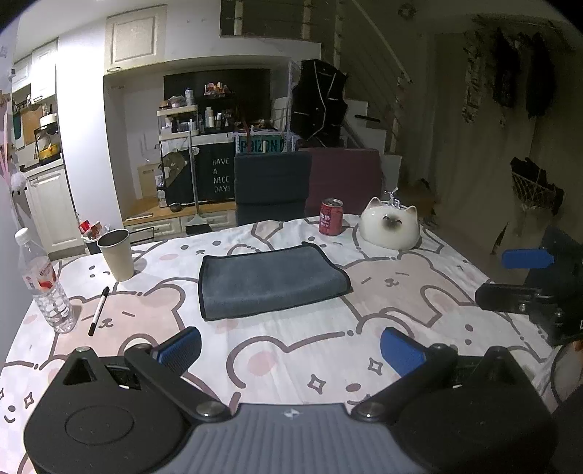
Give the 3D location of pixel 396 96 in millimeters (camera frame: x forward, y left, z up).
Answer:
(2016, -969, 1563)

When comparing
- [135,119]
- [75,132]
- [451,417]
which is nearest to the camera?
[451,417]

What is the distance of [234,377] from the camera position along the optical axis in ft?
1.238

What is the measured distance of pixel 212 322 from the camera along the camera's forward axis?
1.540ft

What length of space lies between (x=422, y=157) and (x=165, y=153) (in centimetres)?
277.3

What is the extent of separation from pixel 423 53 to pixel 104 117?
3129mm

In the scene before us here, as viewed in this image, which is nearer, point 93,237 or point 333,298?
point 333,298

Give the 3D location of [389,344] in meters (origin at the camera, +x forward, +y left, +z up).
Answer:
(0.127, -0.050, -0.039)

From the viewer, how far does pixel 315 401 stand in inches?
13.74

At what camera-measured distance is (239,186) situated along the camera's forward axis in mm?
1267

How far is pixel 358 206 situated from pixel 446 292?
73.34 inches

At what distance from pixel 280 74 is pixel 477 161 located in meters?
2.043

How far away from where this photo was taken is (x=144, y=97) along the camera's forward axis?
5.992 ft

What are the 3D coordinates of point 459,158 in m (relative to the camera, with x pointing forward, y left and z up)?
(2.343, -1.802, 1.162)

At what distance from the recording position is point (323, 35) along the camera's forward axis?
156.6 cm

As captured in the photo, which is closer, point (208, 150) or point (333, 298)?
point (333, 298)

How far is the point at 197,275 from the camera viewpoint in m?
0.584

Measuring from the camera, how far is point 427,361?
0.084m

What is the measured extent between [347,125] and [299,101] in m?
0.478

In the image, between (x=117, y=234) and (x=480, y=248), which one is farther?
(x=480, y=248)

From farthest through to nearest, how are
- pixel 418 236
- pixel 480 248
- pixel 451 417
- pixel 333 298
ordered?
pixel 480 248
pixel 418 236
pixel 333 298
pixel 451 417

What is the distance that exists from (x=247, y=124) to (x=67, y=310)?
82.08 inches

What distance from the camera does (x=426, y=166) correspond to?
287.7cm
